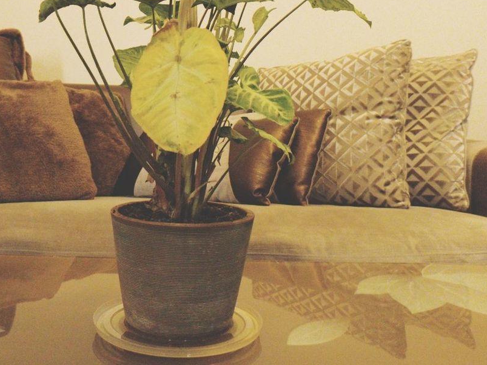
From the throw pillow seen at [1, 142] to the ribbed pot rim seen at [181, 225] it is 1.18 metres.
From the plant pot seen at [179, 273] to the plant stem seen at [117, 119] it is 0.21 metres.
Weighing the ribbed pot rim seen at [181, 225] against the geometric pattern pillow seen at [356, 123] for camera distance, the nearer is the ribbed pot rim.
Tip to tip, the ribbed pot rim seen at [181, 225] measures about 0.17 metres.
